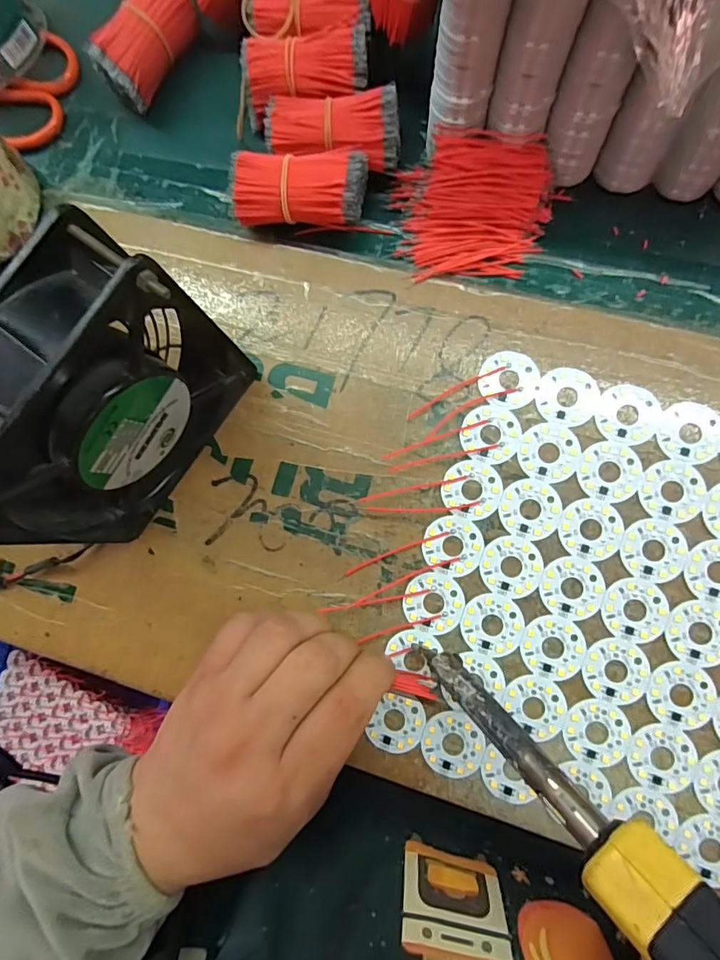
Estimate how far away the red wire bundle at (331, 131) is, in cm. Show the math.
Endpoints: (265, 143), (399, 126)
Physical size ≈ 7.4 cm
Apparent size = √((399 - 265)² + (143 - 126)²) = 135 px
Focal length ≈ 500 px
Depth = focal length · physical size / apparent size = 500 · 7.4 / 135 = 27.4 cm
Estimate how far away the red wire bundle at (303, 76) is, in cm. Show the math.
Endpoints: (241, 76), (367, 76)
Physical size ≈ 7.0 cm
Apparent size = 367 - 241 = 126 px
Depth = focal length · physical size / apparent size = 500 · 7.0 / 126 = 27.8 cm
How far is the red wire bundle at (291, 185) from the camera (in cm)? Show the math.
Endpoints: (230, 187), (365, 190)
Physical size ≈ 7.4 cm
Apparent size = √((365 - 230)² + (190 - 187)²) = 135 px
Depth = focal length · physical size / apparent size = 500 · 7.4 / 135 = 27.4 cm
